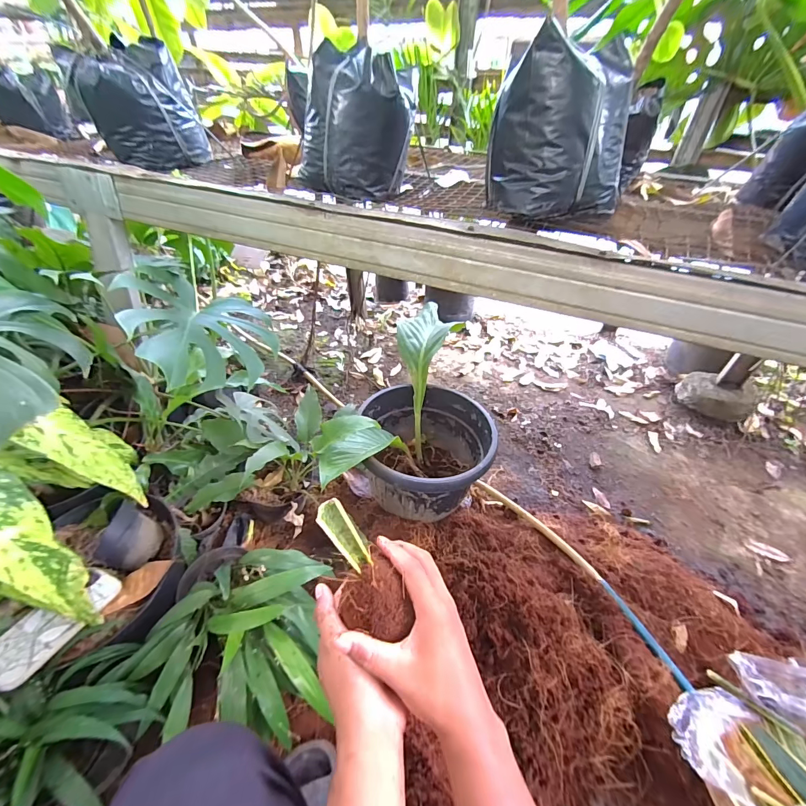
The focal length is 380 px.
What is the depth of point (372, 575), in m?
0.32
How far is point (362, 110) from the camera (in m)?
0.58
